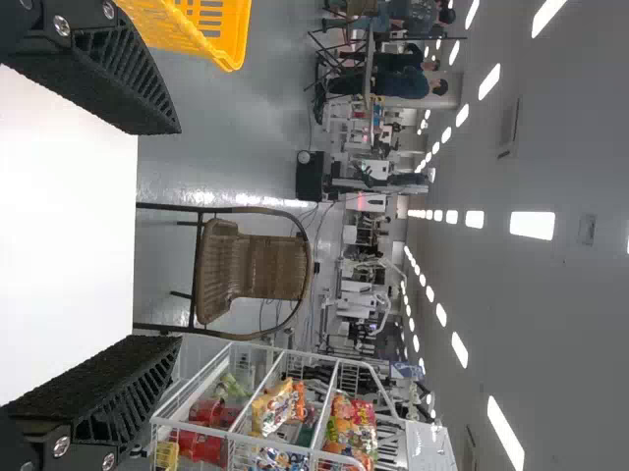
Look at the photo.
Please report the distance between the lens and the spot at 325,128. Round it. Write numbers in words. six hundred six centimetres
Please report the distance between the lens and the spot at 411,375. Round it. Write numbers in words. six hundred fifty-six centimetres
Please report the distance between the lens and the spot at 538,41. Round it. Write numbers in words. four hundred forty-nine centimetres
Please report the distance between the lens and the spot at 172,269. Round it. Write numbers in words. two hundred six centimetres
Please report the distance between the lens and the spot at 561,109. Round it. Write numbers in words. three hundred seventy-six centimetres
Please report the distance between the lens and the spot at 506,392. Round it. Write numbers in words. four hundred fifty-seven centimetres
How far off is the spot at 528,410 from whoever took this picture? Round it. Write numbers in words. three hundred ninety-three centimetres
